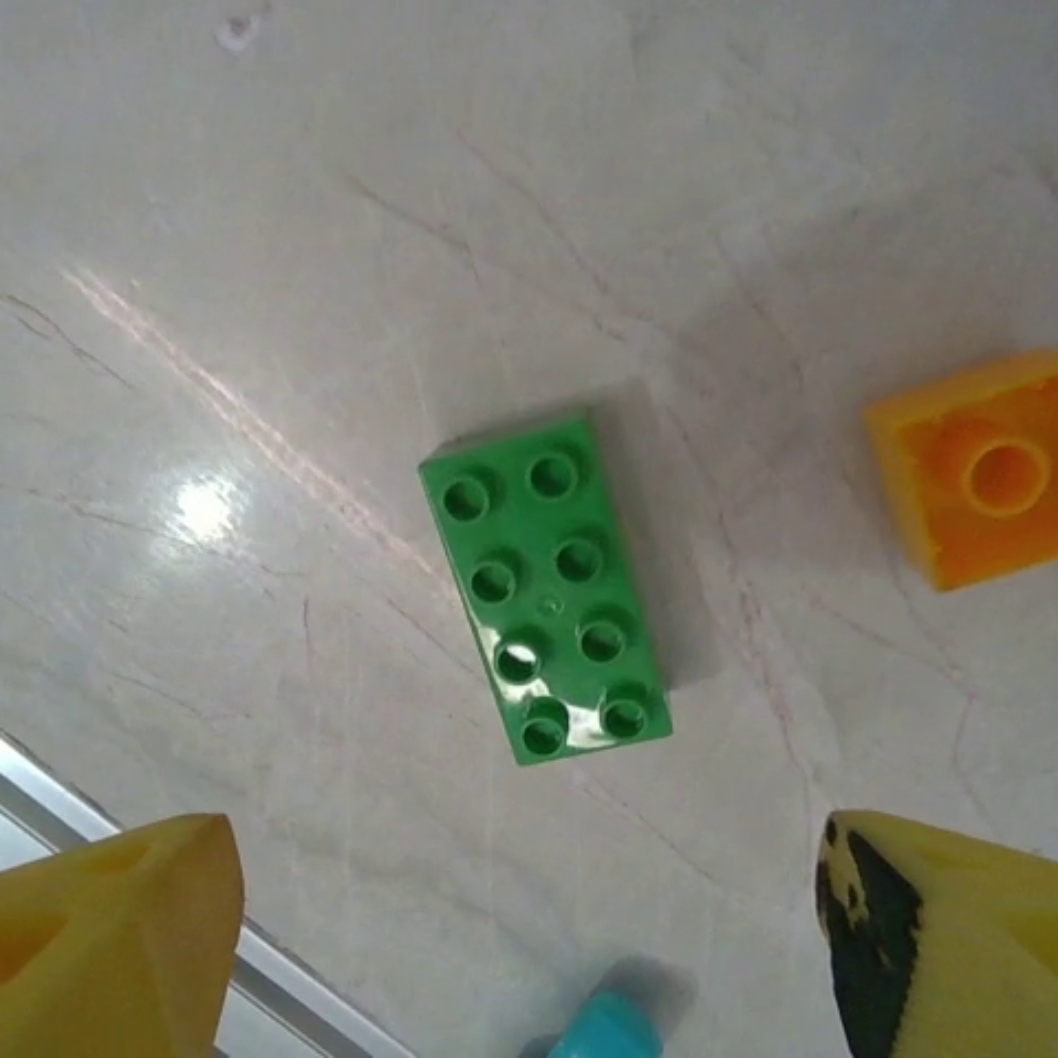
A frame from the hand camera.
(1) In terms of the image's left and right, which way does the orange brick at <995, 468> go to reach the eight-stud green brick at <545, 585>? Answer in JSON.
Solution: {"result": "left"}
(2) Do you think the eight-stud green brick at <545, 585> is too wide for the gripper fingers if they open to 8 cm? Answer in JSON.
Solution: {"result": false}
